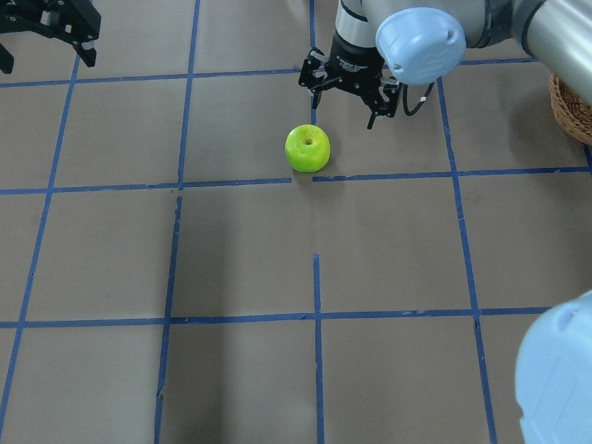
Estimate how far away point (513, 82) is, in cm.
94.5
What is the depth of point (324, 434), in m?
0.716
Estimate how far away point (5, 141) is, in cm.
95.3
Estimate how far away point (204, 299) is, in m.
0.805
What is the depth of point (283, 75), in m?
0.984
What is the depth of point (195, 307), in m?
0.800
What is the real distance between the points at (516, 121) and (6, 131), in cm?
96.6
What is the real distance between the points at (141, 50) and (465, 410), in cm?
89.2
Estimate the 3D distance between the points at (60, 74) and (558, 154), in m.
0.972
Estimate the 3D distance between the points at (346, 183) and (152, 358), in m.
0.425
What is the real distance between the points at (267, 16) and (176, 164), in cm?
37.9
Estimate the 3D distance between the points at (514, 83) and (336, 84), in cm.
43.0
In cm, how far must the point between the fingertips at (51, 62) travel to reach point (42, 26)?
8.2
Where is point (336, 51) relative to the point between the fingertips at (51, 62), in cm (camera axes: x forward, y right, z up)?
10.1, 31.7, 3.9
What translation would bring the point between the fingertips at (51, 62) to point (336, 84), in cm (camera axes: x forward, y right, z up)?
16.2, 32.1, 1.0
